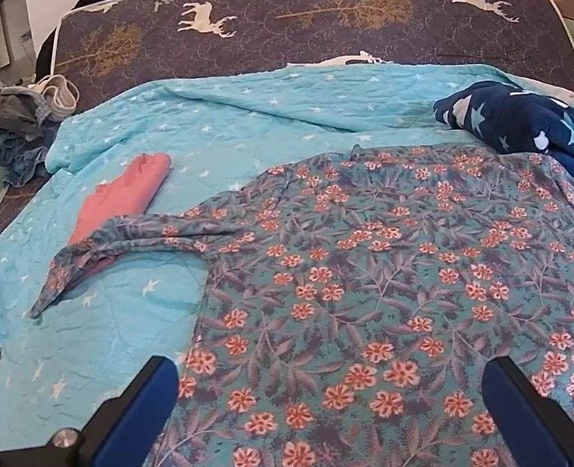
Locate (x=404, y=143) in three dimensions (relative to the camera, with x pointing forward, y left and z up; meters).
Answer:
(0.524, -0.177, 0.141)

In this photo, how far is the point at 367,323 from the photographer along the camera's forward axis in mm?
246

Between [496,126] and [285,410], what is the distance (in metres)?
0.47

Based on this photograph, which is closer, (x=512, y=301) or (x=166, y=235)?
(x=512, y=301)

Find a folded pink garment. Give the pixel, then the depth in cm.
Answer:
(124, 193), 57.1 cm

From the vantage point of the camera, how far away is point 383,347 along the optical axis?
0.735 feet

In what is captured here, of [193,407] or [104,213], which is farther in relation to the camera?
[104,213]

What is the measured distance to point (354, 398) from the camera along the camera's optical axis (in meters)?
0.20

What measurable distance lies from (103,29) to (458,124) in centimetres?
126.5

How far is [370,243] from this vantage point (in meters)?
0.33

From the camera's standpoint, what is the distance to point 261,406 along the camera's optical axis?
207 mm

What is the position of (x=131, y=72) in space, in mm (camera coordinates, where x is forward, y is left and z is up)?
(1092, 546, 556)

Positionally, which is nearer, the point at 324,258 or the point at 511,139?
the point at 324,258

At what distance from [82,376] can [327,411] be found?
0.711 feet

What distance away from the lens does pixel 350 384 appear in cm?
20.8

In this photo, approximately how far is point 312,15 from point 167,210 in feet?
2.90

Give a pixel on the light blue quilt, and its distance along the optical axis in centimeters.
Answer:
(239, 122), 83.6 centimeters

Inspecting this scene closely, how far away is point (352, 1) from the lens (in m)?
1.00

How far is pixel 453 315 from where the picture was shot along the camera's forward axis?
0.24m

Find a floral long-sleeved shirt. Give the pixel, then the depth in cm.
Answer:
[392,311], 25.3 cm
